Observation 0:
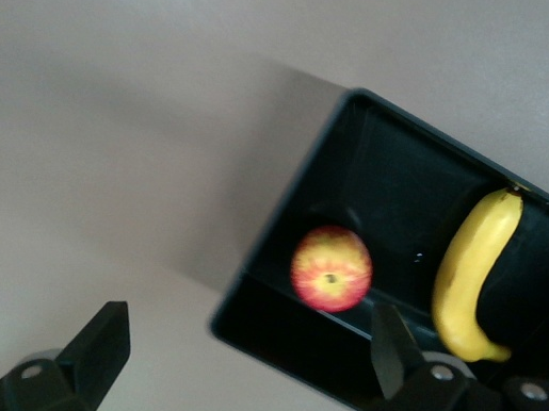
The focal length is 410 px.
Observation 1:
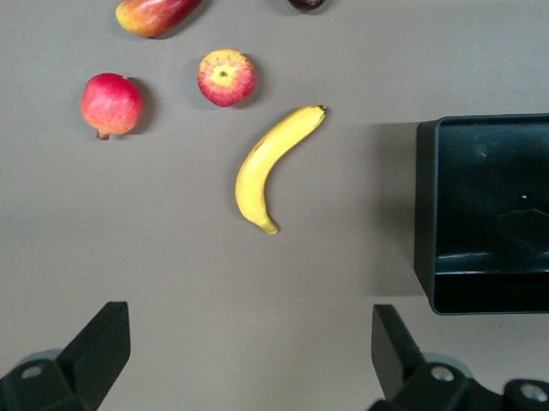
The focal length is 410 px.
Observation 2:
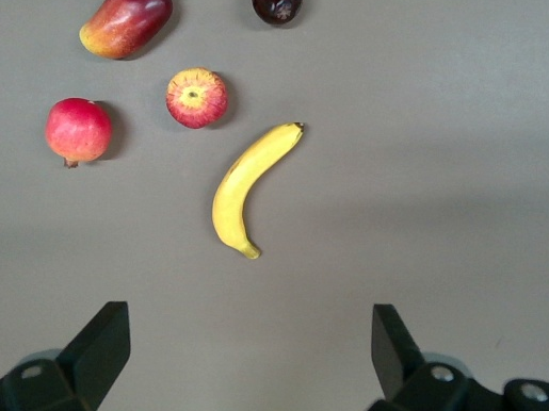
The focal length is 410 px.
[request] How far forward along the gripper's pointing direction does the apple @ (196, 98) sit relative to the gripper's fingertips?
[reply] 33.1 cm
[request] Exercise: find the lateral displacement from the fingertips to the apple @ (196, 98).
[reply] 8.3 cm to the left
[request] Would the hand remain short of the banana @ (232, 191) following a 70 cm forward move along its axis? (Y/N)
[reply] N
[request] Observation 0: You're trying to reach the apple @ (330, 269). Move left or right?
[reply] right
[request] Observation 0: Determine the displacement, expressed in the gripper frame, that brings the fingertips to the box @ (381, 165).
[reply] 11.0 cm to the right, 4.6 cm up, 23.5 cm forward
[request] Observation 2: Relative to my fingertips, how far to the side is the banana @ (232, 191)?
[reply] 4.5 cm to the left
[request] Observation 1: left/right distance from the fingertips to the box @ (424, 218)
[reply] 19.9 cm to the right
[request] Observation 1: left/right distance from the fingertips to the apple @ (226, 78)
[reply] 5.1 cm to the left
